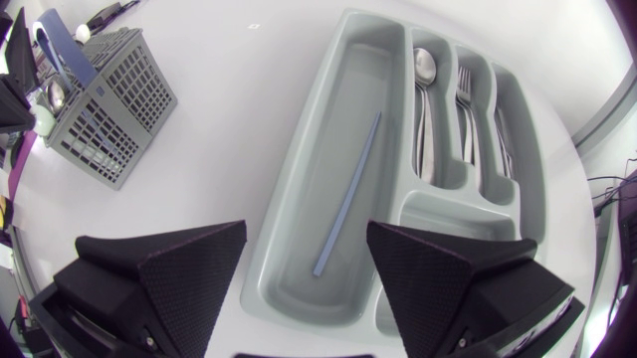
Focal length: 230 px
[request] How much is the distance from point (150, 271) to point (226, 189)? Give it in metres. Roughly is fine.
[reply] 0.17 m
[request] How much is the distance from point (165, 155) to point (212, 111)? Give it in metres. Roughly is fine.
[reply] 0.08 m
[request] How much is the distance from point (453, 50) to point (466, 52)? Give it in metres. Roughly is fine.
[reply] 0.03 m
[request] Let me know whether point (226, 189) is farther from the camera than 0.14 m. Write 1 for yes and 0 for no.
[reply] 1
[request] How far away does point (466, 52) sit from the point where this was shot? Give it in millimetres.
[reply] 230 mm
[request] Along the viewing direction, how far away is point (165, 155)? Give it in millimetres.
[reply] 219 mm
